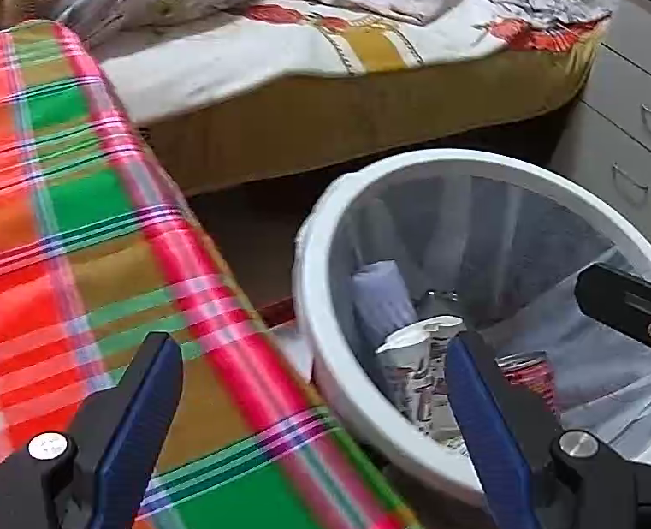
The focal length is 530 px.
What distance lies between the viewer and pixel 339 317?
26.1 centimetres

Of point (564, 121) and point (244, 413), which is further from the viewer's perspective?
point (564, 121)

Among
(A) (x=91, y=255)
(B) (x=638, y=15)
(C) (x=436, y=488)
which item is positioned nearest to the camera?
(C) (x=436, y=488)

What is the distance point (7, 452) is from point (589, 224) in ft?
1.193

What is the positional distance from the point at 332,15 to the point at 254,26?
0.516 ft

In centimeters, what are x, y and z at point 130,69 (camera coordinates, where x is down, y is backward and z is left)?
(-23.3, -57.8, 23.9)

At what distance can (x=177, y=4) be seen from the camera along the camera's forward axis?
629 mm

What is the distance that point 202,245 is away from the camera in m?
0.267

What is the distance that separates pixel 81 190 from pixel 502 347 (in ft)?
1.067

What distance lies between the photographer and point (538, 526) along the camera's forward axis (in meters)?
0.067

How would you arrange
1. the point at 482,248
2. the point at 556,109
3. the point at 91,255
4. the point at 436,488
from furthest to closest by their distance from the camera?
the point at 556,109
the point at 482,248
the point at 91,255
the point at 436,488

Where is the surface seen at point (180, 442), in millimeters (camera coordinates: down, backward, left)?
(71, -194, 56)

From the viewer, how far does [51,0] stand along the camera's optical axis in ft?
1.629

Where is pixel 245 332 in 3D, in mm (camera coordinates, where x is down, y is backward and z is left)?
(31, -235, 36)

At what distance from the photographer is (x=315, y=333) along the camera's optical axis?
231 mm

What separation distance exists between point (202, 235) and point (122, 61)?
430mm

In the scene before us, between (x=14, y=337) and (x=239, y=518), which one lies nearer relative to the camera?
(x=239, y=518)

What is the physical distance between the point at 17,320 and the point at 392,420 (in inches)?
6.74

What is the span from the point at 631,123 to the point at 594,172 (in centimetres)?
14.8

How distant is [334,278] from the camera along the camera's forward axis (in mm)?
267

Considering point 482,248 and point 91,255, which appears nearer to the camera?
point 91,255

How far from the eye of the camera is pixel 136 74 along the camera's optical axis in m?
0.575

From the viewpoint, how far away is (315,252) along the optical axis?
263mm
